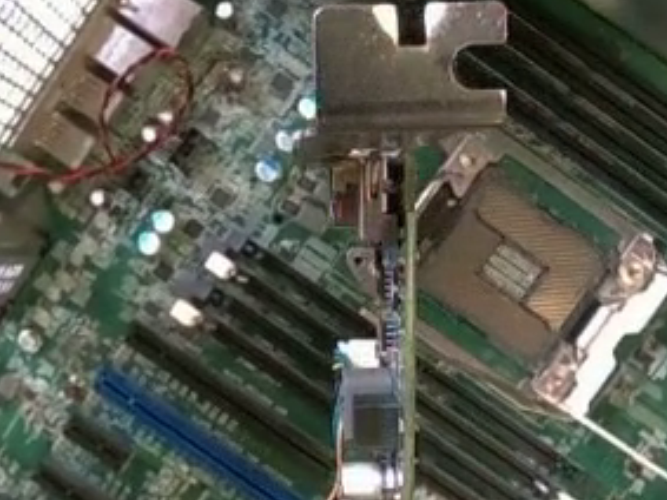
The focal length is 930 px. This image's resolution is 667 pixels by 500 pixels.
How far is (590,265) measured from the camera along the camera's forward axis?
0.335m

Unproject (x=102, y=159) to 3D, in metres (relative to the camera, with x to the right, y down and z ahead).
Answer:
(-0.082, -0.032, 0.332)

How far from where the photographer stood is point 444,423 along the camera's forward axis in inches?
13.02

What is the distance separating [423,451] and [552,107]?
0.130 meters

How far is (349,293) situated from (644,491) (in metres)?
0.129

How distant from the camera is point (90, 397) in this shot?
33.4 centimetres

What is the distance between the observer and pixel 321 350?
332 millimetres

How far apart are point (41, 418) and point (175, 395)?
5.1cm

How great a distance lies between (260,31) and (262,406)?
134 millimetres

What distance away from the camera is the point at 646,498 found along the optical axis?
13.16 inches

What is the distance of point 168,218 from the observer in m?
0.327

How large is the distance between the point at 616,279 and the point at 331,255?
10.1 centimetres

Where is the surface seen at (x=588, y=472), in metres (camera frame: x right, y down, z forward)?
(0.092, 0.081, 0.333)

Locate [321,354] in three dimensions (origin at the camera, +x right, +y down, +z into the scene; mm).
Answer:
(-4, 38, 332)

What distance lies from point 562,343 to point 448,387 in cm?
4.3

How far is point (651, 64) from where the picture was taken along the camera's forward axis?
340mm

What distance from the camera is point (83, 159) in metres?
0.321

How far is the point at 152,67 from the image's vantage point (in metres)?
0.325
